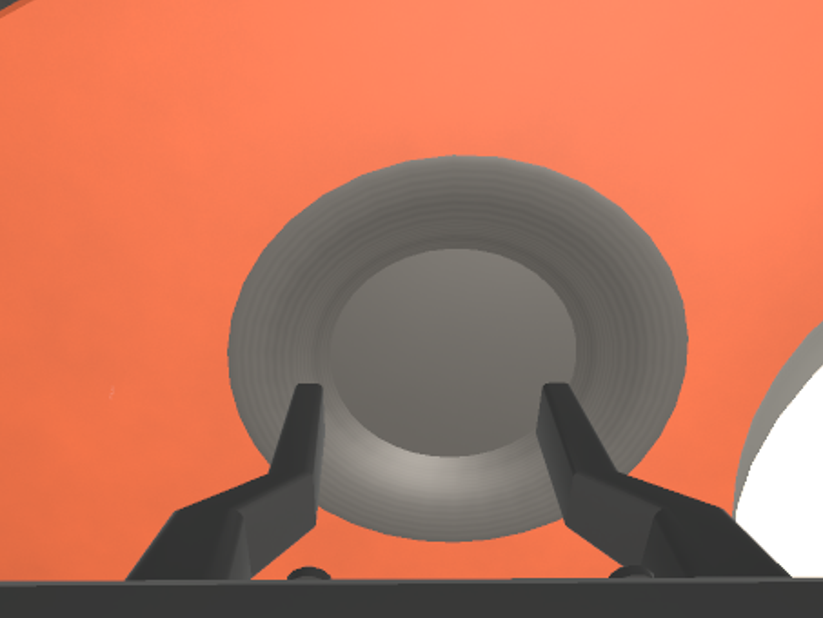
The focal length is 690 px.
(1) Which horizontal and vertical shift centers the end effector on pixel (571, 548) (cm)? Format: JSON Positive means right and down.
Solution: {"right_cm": 7.3, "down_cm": 15.7}
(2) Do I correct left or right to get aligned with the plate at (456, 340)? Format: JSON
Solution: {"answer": "right"}
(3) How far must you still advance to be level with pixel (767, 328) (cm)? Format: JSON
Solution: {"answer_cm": 10.7}
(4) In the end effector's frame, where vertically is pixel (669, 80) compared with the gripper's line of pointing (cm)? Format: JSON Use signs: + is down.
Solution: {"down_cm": -3.5}
